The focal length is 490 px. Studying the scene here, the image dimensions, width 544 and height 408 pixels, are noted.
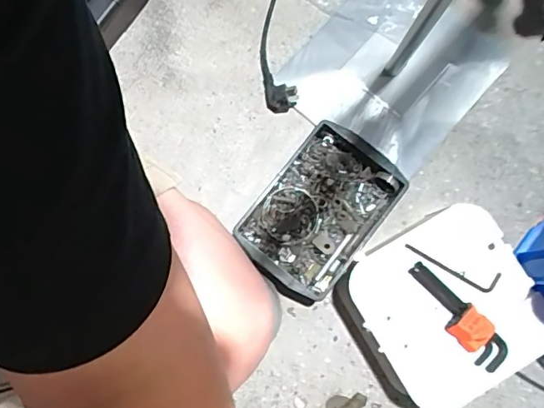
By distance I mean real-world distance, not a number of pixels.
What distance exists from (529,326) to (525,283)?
6.1 centimetres

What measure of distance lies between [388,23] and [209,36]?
1.057 ft

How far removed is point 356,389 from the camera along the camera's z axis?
78.9 cm

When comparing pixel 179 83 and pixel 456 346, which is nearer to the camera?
pixel 456 346

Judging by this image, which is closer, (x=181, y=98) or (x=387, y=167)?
(x=387, y=167)

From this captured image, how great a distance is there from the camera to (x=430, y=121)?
85.3 centimetres

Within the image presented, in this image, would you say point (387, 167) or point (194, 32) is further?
point (194, 32)

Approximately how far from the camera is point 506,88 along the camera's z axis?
0.883 meters

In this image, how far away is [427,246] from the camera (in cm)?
71.6

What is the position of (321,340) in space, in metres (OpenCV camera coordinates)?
(0.081, 0.223, 0.799)

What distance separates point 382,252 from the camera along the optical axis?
72.6 cm

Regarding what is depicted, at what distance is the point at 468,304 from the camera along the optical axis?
70.1 centimetres

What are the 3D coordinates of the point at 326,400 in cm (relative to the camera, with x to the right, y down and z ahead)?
(8.8, 31.6, 78.3)

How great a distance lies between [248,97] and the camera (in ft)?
2.837

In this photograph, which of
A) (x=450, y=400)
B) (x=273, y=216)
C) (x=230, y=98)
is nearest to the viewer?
(x=450, y=400)

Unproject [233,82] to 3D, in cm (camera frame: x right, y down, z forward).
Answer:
(-6.9, -21.9, 87.0)

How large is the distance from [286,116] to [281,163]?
86 mm

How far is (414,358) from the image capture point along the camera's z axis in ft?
2.295

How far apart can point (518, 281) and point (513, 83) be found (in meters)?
0.374

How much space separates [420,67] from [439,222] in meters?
0.303

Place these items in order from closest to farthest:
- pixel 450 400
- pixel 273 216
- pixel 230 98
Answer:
pixel 450 400 → pixel 273 216 → pixel 230 98

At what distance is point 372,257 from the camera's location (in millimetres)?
736

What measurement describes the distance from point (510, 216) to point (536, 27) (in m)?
0.382
